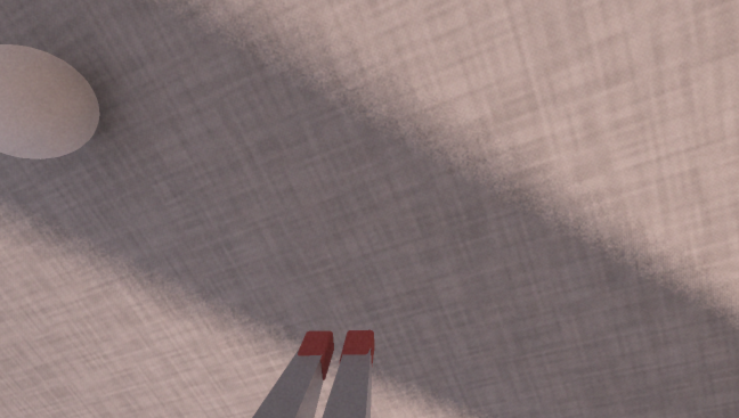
Is the distance from the camera to the bulb seen at (16,101) greater than the distance to the surface at (478,402)?
a. Yes b. No
Answer: b
So how far is the surface at (160,152) from the bulb seen at (16,101)?
a. 0.15m b. 0.08m c. 0.04m
Answer: c
Work out how far the surface at (2,129) is from the camera's viewpoint.
a. 0.43m b. 0.77m c. 0.13m d. 0.24m
Answer: c
The surface at (162,328) farther than the surface at (533,156) by?
a. 0.06m b. 0.13m c. 0.03m d. 0.01m
Answer: a
Please compare the surface at (160,152) and the surface at (137,375) and say which is nearer to the camera.
a. the surface at (160,152) b. the surface at (137,375)
Answer: a
How far from the camera would you say the surface at (620,333) is?
a. 0.15m b. 0.28m c. 0.04m d. 0.08m
Answer: a
